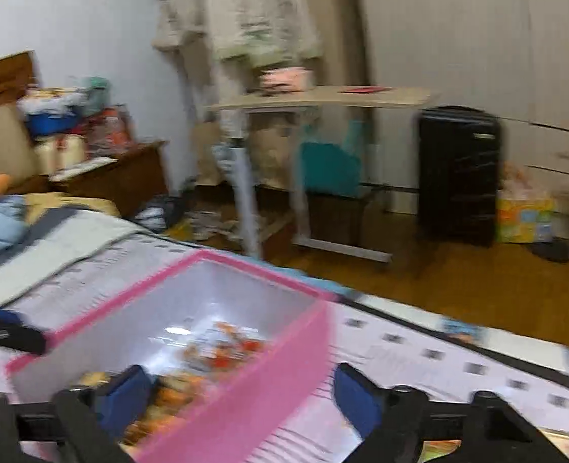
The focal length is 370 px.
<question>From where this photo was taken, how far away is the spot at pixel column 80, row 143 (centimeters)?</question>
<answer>approx. 130.5 centimeters</answer>
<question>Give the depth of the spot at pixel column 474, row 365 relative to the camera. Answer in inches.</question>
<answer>approx. 14.8 inches</answer>
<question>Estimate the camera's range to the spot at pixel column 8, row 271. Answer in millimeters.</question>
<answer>approx. 750 millimeters</answer>
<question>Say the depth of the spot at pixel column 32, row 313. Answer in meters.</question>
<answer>approx. 0.572 meters</answer>
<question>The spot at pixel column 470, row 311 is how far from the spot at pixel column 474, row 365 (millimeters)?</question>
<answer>approx. 857 millimeters</answer>
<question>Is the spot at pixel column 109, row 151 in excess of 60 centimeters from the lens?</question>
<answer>yes</answer>
